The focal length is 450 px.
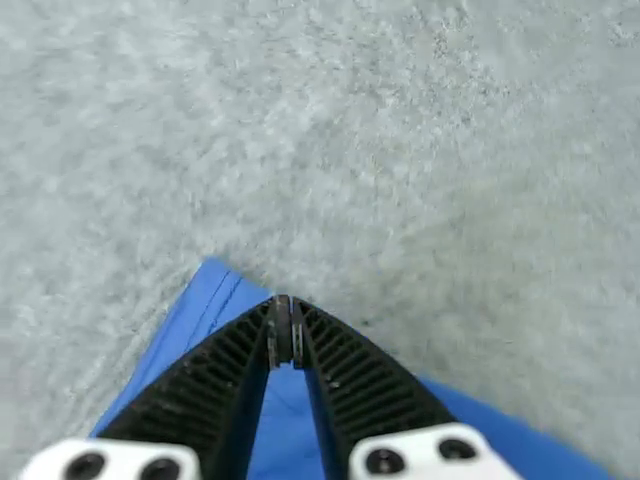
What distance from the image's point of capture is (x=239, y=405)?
0.297 feet

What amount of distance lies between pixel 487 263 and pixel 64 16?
0.776ft

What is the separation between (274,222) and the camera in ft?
0.710

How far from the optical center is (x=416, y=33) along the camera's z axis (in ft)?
0.794

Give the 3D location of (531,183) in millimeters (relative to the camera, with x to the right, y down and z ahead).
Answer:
(116, -26, 239)

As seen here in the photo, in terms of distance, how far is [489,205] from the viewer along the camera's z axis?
0.237 m

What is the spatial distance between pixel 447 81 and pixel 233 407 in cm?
21.2

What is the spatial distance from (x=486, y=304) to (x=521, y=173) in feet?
0.234

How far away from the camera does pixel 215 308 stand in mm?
190

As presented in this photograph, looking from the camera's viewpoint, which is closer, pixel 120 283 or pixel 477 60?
pixel 120 283

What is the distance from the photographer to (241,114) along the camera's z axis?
8.69 inches

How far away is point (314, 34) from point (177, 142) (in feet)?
0.291

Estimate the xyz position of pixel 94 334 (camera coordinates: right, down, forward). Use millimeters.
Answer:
(-92, 43, 196)

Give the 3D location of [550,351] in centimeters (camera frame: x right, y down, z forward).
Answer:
(12.1, 5.9, 22.9)

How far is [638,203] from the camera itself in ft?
0.790

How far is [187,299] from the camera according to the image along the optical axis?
19.4 cm

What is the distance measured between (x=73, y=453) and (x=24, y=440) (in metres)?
0.146

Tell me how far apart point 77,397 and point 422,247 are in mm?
170

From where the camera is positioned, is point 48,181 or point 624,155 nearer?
point 48,181

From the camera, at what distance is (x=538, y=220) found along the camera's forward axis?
237 millimetres
